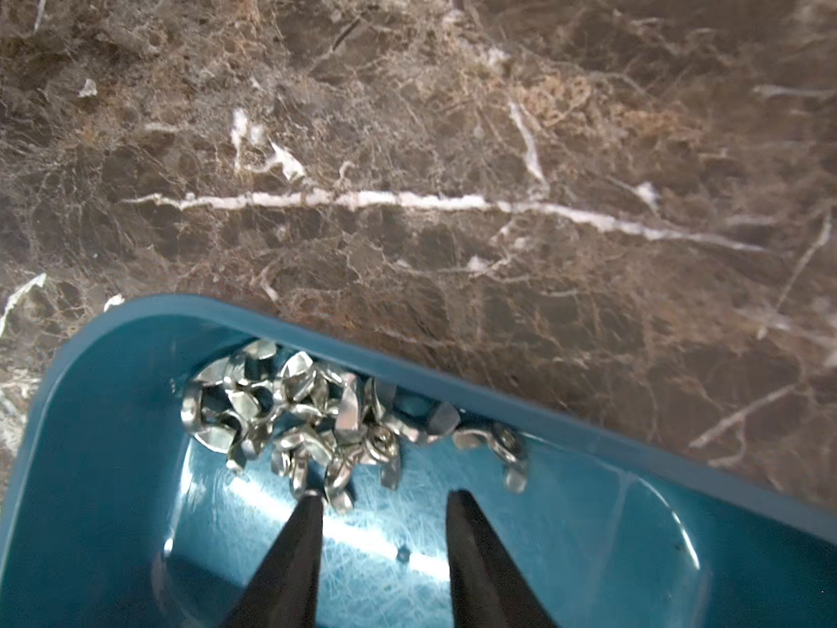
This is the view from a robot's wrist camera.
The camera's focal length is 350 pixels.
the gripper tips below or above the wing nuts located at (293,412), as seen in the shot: Below.
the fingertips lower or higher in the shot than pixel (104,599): Higher.
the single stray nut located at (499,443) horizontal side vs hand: Right.
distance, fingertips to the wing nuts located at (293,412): 6.7 centimeters.
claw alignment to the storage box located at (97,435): Left: 9.5 centimeters, then up: 0.1 centimeters.
